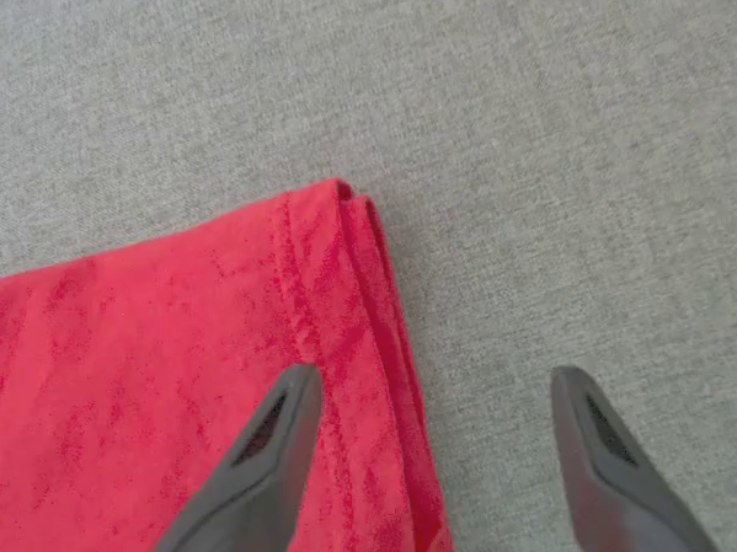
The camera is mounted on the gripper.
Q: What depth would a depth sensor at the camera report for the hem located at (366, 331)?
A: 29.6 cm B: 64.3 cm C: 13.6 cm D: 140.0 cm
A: C: 13.6 cm
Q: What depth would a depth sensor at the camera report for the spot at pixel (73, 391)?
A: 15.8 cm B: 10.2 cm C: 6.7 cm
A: A: 15.8 cm
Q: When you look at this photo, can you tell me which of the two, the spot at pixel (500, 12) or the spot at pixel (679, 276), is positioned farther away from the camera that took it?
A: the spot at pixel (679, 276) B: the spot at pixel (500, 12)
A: B: the spot at pixel (500, 12)
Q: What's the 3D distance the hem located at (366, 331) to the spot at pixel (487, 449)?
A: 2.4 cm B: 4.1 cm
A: B: 4.1 cm
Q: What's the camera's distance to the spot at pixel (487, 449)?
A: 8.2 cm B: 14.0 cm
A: B: 14.0 cm
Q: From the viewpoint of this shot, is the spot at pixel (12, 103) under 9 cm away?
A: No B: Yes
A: A: No
